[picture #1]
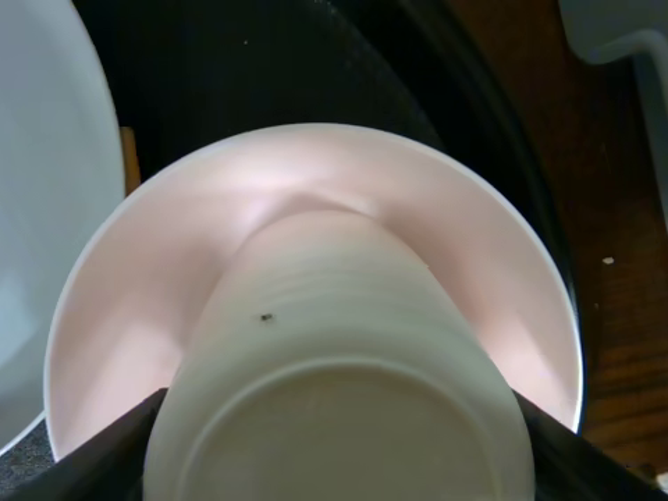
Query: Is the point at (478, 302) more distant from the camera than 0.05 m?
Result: yep
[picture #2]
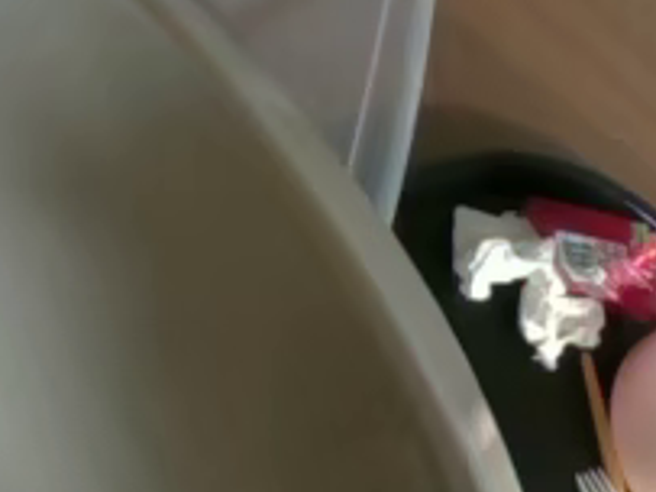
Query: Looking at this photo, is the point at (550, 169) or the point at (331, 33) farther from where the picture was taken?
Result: the point at (550, 169)
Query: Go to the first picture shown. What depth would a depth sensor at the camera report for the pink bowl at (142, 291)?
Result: approximately 0.115 m
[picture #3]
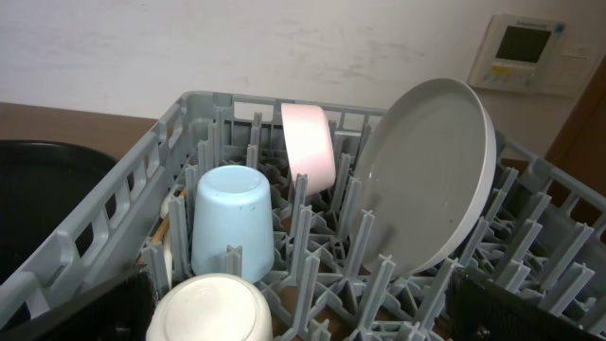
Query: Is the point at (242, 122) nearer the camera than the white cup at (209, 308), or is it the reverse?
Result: the white cup at (209, 308)
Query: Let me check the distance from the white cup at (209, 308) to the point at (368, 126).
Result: approximately 0.374 m
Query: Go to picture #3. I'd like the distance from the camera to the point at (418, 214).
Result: approximately 0.278 m
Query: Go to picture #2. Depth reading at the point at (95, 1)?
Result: approximately 0.119 m
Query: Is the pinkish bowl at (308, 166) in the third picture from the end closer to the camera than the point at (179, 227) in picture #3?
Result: yep
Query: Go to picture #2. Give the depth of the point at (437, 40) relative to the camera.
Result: approximately 0.473 m
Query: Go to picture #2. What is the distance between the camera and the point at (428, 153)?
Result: approximately 0.450 m
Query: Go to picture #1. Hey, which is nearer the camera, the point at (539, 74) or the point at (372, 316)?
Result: the point at (372, 316)
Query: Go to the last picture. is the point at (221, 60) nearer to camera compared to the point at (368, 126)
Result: nope
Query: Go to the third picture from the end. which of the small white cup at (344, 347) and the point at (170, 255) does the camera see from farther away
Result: the point at (170, 255)
